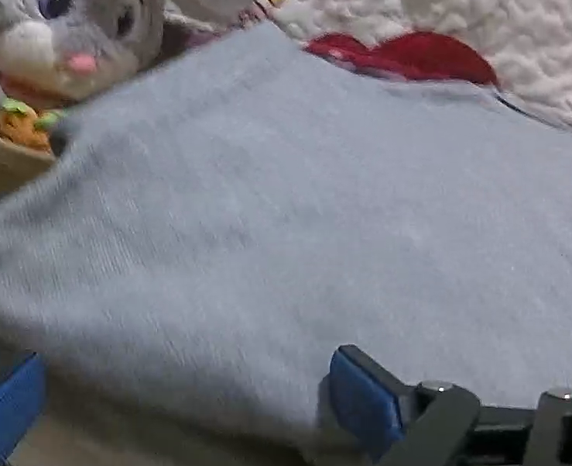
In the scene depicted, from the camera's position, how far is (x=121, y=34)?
504 millimetres

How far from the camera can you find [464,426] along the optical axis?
0.090m

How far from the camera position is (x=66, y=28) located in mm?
470

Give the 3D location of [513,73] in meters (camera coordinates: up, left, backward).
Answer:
(0.142, -0.212, -0.488)

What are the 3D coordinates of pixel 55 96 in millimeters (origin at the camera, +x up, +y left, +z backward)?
(122, 200, -473)

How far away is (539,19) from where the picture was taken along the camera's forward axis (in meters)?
0.462

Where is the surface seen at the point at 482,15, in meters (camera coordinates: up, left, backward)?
(0.194, -0.186, -0.483)

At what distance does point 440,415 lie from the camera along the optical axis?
0.094 metres

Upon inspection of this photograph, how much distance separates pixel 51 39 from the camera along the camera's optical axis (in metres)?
0.461

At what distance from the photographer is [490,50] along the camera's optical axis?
1.616 ft

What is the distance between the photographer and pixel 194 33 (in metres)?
0.557

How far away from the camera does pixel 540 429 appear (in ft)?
0.281
